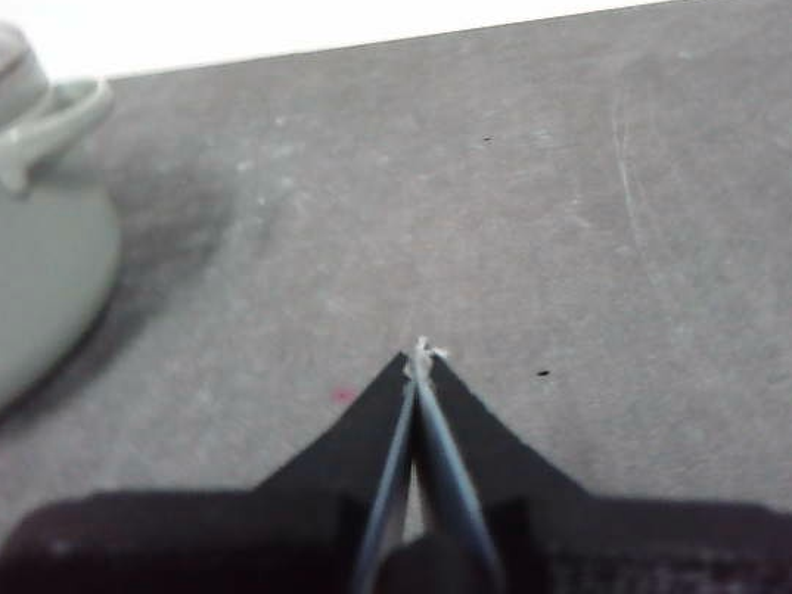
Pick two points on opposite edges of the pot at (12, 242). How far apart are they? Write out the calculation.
Real size ≈ 16.0 cm
Edges: (30, 46), (30, 386)
Apparent size = 386 − 46 = 340 px
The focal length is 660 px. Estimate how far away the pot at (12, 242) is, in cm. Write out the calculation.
Depth = focal length × real size ÷ apparent size = 660 × 16.0 ÷ 340 = 31.1 cm
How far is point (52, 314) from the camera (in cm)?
30.6
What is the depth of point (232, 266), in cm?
39.5
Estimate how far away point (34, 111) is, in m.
0.301
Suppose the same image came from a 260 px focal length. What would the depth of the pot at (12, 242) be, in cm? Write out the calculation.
Depth = focal length × real size ÷ apparent size = 260 × 16.0 ÷ 340 = 12.2 cm
